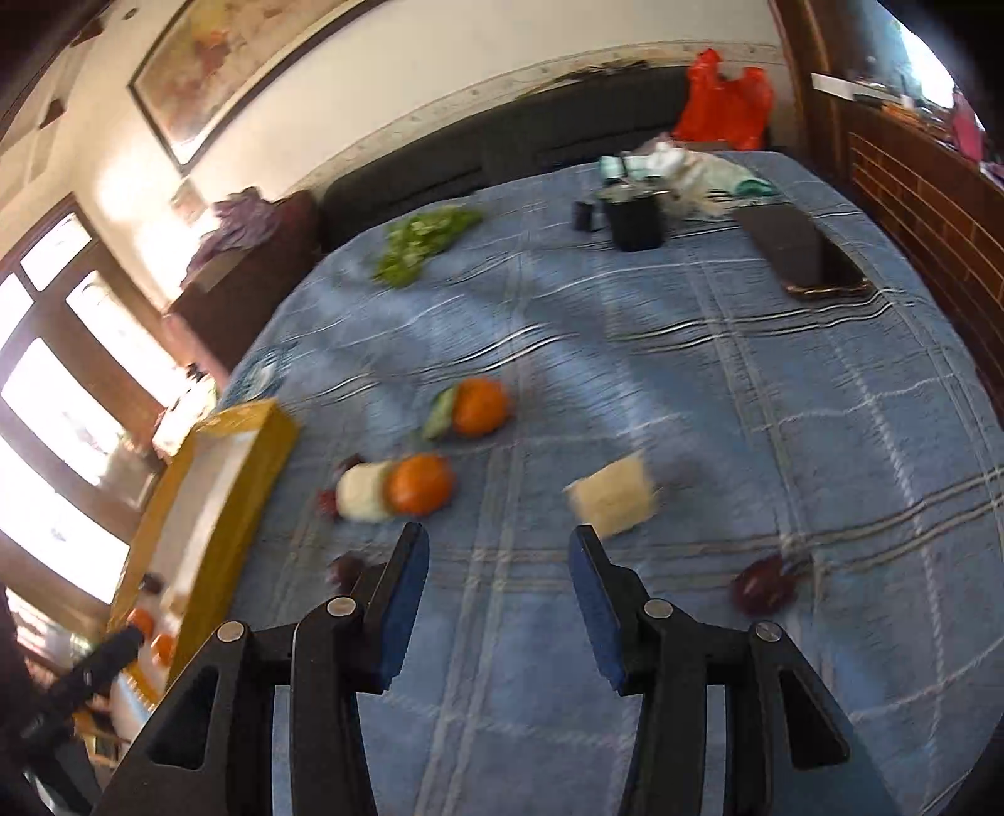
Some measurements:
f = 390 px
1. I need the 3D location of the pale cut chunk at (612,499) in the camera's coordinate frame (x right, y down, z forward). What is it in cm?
5.0, 2.9, 16.1
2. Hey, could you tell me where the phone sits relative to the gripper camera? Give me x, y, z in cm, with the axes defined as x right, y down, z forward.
24.6, -14.6, 20.8
